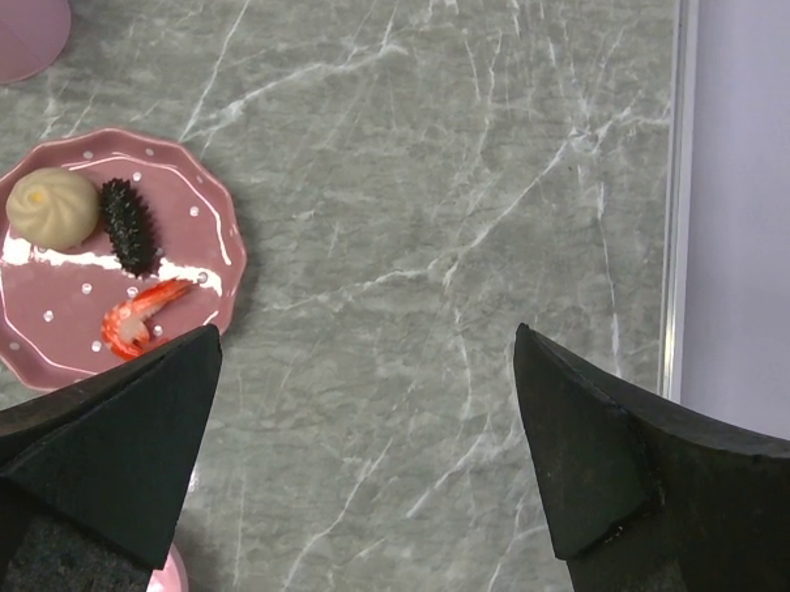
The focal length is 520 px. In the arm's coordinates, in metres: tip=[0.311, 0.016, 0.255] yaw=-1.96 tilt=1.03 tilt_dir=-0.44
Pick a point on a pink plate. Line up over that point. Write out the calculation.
Pink plate: at (37, 303)
Spot straight below the gripper: (354, 349)
Offset right in the image ≈ -0.230 m
Offset up in the image ≈ 0.032 m
Image right, in the arm's axes = (cos(yaw), sin(yaw)) = (cos(-1.96), sin(-1.96)) = (-0.379, -0.925)
Image up, in the arm's axes = (-sin(yaw), cos(yaw)) = (0.925, -0.379)
Move = offset right × image right + offset up × image up = -0.230 × (-0.379, -0.925) + 0.032 × (0.925, -0.379) = (0.117, 0.201) m
Goal = tip + move = (0.311, 0.016) + (0.117, 0.201) = (0.428, 0.217) m
Length of the move = √(0.117² + 0.201²) = 0.233 m
Lined up before moving (within 0.02 m)? 0.233 ≥ 0.02, so no
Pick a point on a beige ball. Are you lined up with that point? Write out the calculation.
Beige ball: at (54, 203)
Spot straight below the gripper: (354, 349)
Offset right in the image ≈ -0.207 m
Offset up in the image ≈ 0.098 m
Image right, in the arm's axes = (cos(yaw), sin(yaw)) = (cos(-1.96), sin(-1.96)) = (-0.379, -0.925)
Image up, in the arm's axes = (-sin(yaw), cos(yaw)) = (0.925, -0.379)
Move = offset right × image right + offset up × image up = -0.207 × (-0.379, -0.925) + 0.098 × (0.925, -0.379) = (0.169, 0.154) m
Goal = tip + move = (0.311, 0.016) + (0.169, 0.154) = (0.480, 0.170) m
Length of the move = √(0.169² + 0.154²) = 0.229 m
Lined up (within 0.02 m)? 0.229 ≥ 0.02, so no
